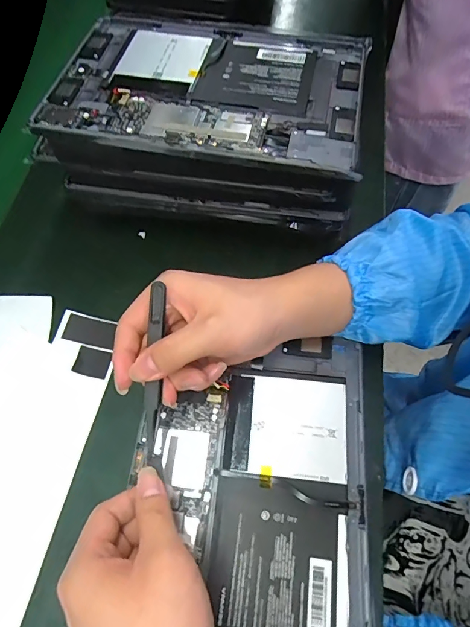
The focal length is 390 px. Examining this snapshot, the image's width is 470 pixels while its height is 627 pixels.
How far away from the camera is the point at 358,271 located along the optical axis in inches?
11.44

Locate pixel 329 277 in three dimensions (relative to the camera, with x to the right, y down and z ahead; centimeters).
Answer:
(6.9, -2.6, 29.0)

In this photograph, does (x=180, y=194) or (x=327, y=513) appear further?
(x=180, y=194)

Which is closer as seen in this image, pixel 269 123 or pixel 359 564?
pixel 359 564

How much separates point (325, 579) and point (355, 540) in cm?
3.1

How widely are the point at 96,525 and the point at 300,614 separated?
0.459 ft

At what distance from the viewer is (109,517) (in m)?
0.233

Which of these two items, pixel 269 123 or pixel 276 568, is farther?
pixel 269 123

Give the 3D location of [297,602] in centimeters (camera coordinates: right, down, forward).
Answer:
(4.0, 18.3, 25.0)

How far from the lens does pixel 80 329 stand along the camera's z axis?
356 mm

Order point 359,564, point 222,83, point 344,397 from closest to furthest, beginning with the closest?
point 359,564 → point 344,397 → point 222,83

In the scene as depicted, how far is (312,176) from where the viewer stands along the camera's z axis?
0.296 m

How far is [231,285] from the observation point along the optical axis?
0.262 m

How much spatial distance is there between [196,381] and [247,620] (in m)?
0.151

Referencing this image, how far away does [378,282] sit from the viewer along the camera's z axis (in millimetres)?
291

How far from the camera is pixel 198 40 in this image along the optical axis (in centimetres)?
37.3

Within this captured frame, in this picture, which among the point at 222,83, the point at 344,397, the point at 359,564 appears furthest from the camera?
the point at 222,83

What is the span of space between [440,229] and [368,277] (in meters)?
0.077

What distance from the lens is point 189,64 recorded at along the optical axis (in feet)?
1.154

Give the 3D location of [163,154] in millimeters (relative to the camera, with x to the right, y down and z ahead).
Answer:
(-56, -124, 307)

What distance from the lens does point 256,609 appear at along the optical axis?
0.248 m

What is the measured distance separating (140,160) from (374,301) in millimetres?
215

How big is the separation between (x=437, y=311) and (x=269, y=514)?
0.672 ft
